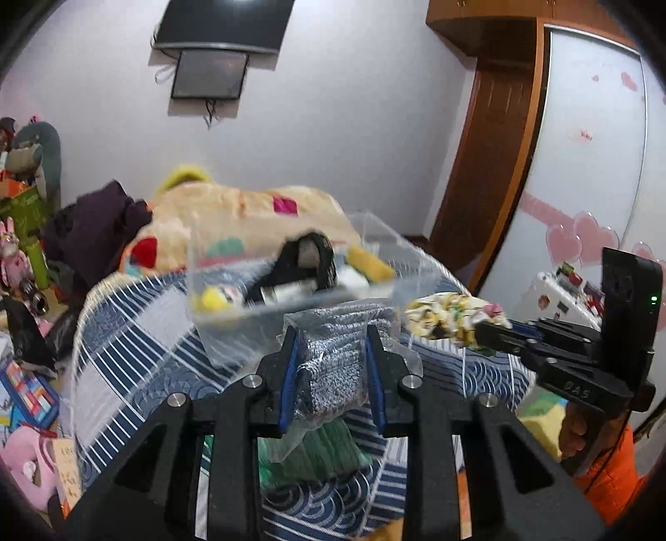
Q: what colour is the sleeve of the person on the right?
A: bright orange
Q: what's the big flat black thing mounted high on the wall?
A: a tv screen
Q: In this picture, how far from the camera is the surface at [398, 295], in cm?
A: 26.1 cm.
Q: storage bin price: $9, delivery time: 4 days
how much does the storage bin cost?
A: the storage bin costs $9.
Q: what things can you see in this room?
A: a bed, a clear plastic bin, wall-mounted screens, a wardrobe, toys, a dark door and robot grippers
